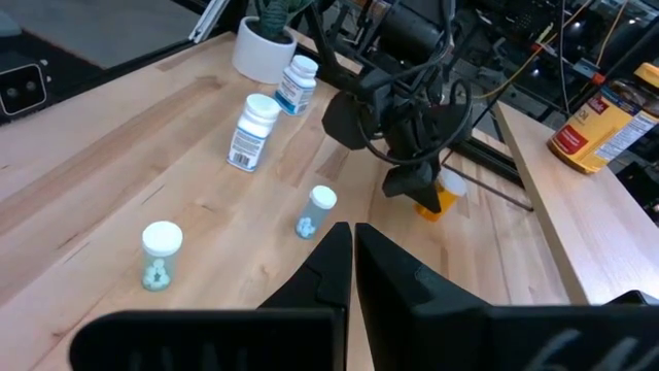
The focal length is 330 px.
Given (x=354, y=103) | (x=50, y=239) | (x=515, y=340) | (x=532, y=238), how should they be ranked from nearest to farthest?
(x=515, y=340) → (x=50, y=239) → (x=354, y=103) → (x=532, y=238)

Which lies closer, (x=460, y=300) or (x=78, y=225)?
(x=460, y=300)

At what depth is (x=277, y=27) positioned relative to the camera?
0.550m

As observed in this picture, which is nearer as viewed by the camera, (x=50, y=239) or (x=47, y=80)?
(x=50, y=239)

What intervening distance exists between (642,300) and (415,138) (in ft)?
0.817

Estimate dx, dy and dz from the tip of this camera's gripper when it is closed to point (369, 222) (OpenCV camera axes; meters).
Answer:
(0.045, 0.031, 0.327)

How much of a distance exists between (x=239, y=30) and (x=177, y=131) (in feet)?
0.777

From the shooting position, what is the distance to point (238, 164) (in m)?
0.409

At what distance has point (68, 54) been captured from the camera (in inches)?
71.30

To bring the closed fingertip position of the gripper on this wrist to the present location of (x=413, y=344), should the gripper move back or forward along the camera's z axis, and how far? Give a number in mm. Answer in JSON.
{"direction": "back", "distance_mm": 53}

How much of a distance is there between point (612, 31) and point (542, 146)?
11.465 feet

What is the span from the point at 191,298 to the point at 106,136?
0.698 ft

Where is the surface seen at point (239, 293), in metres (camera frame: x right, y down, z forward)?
(-0.077, 0.097, 0.299)

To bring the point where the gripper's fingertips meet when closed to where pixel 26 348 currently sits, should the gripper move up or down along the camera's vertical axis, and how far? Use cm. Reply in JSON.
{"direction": "down", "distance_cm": 8.8}

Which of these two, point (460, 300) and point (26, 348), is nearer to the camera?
point (460, 300)

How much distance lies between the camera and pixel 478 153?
0.707m

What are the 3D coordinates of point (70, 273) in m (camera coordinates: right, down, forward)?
(-0.197, 0.069, 0.256)

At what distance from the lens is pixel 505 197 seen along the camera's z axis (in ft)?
2.103

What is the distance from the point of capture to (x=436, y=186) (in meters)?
0.464

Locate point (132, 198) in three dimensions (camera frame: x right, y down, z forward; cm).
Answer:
(-18.8, 1.4, 32.3)

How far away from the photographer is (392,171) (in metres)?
0.404

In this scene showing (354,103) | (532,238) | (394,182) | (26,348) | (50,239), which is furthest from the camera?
(532,238)

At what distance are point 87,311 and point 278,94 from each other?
397 millimetres

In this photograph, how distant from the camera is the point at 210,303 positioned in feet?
0.926

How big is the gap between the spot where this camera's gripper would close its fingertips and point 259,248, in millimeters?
249

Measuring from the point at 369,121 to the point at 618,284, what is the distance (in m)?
0.254

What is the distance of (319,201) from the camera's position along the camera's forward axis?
337 mm
